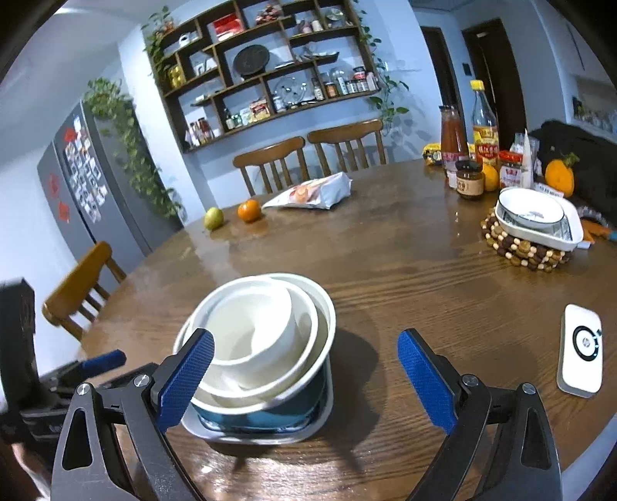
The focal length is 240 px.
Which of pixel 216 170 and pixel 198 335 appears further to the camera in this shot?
pixel 216 170

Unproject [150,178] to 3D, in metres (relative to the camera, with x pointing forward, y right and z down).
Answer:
(1.228, -1.008, -0.551)

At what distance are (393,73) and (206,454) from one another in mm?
1713

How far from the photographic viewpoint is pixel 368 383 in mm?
178

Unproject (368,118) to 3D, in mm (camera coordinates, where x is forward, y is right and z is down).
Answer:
(1251, 387, -907)

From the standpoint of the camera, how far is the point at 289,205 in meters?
0.552

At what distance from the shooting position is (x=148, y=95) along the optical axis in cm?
98.8

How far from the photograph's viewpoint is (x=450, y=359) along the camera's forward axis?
167 mm

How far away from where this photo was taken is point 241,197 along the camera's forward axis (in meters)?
1.590

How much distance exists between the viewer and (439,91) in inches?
42.14

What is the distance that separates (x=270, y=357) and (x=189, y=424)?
0.118 meters

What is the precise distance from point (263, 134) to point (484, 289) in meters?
1.490

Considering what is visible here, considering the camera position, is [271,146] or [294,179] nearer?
[271,146]

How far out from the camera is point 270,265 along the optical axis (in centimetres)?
38.4

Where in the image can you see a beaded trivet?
(517, 254)

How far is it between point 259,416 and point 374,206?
1.382 ft

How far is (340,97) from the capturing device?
1074 millimetres

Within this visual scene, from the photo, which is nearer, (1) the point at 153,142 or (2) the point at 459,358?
(2) the point at 459,358
